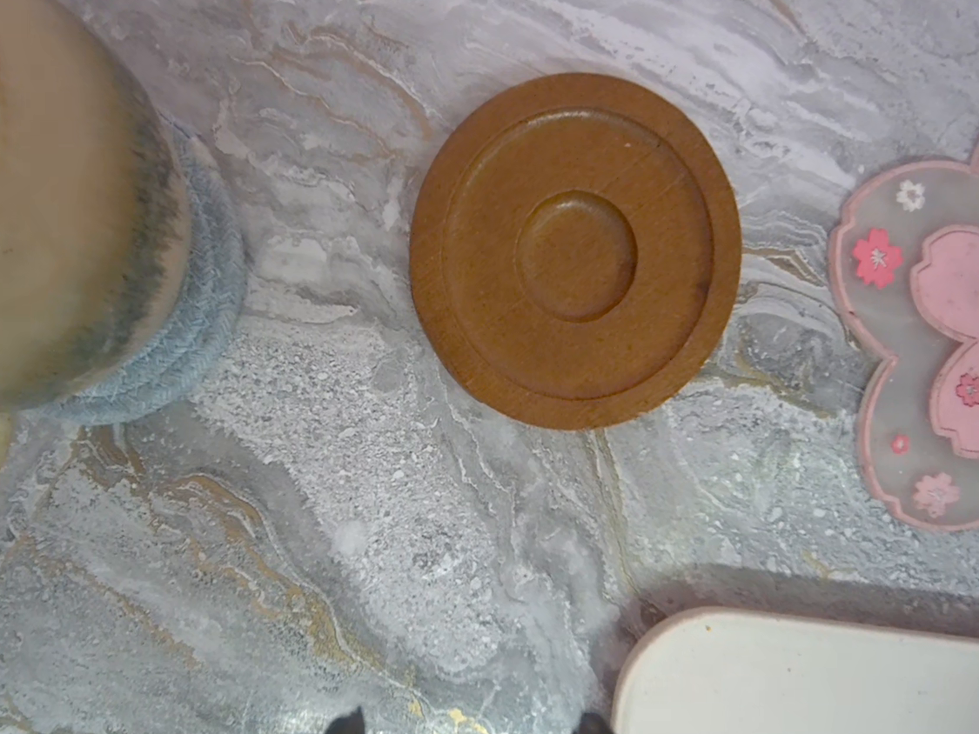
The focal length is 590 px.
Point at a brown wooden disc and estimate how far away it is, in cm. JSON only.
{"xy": [576, 251], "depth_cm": 19.8}
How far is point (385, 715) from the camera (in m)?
0.210
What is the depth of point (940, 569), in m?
0.210
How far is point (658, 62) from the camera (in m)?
0.201
